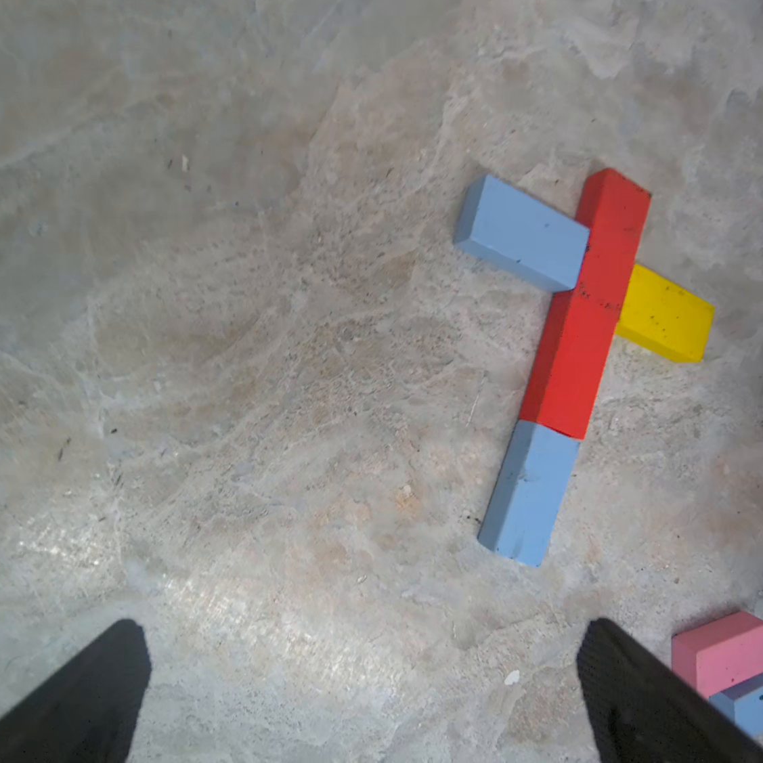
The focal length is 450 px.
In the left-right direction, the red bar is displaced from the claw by 10.6 centimeters to the right.
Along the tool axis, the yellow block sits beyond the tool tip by 15.2 centimeters.
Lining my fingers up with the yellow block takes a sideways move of 14.9 centimeters to the right.
